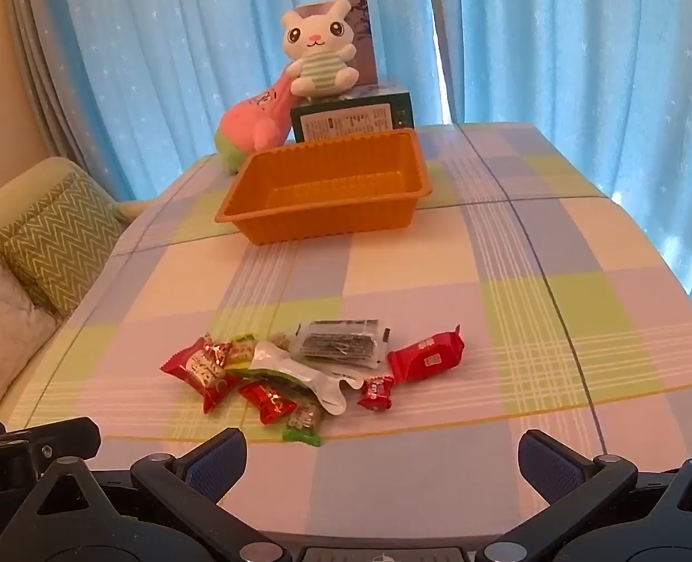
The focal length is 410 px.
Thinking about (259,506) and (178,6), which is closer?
(259,506)

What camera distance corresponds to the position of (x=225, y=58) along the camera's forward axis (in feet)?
3.213

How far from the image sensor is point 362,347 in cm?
35.2

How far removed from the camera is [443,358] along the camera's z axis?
0.323 m

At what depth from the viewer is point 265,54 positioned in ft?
3.241

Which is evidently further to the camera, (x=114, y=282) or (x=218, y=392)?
(x=114, y=282)

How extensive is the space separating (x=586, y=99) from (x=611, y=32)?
0.611 feet

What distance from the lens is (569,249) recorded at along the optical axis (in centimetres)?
44.4

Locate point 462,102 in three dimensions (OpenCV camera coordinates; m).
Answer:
(0.257, -0.419, 0.877)

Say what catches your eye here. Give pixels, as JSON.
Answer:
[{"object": "orange plastic tray", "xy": [328, 193]}]

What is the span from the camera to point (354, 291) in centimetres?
44.7

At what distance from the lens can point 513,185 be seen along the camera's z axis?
1.922 feet

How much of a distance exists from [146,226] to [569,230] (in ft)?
2.241

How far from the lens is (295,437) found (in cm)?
30.7

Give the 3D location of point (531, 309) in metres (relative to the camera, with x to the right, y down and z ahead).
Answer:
(0.180, 0.025, 0.377)

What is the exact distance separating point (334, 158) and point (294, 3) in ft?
1.871

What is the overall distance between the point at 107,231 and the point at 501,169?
3.899ft

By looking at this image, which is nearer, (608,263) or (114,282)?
(608,263)
